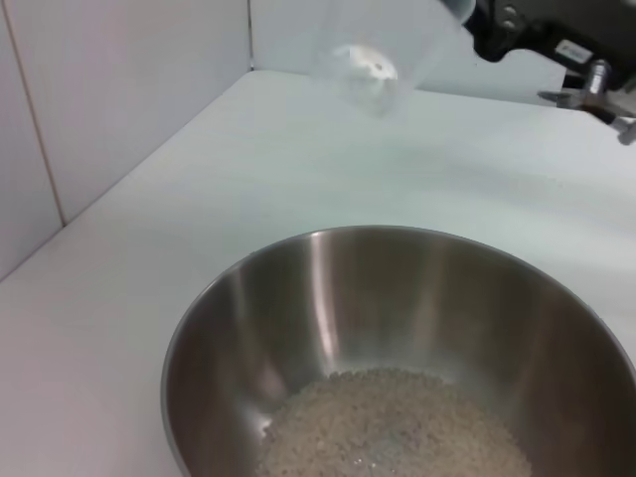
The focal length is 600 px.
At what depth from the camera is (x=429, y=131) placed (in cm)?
67.1

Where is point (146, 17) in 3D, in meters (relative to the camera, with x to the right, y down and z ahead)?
(-0.154, -0.210, 0.571)

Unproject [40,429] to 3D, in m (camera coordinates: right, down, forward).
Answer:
(-0.160, 0.112, 0.362)

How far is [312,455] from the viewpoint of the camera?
1.128ft

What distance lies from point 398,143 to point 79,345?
386mm

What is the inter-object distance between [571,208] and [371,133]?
223 millimetres

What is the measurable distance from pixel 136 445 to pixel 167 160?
0.336 m

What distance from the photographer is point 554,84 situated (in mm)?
717

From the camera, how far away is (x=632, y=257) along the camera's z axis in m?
0.493

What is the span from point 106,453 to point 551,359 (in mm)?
255

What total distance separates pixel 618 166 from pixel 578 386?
369 millimetres

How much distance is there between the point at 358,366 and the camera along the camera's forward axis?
38.8 centimetres

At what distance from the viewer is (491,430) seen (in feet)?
1.158

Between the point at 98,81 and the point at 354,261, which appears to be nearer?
the point at 354,261

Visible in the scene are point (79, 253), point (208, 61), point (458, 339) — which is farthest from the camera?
point (208, 61)

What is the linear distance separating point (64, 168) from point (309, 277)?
0.259 meters

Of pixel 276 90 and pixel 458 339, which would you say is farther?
pixel 276 90

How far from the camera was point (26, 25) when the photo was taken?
0.437 metres

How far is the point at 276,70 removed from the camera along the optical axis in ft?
2.658

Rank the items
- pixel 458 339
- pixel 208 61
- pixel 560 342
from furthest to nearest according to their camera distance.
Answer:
pixel 208 61, pixel 458 339, pixel 560 342

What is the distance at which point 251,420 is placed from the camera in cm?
34.6

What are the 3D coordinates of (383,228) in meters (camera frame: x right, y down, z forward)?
(0.044, -0.008, 0.374)

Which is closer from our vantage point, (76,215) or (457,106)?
(76,215)
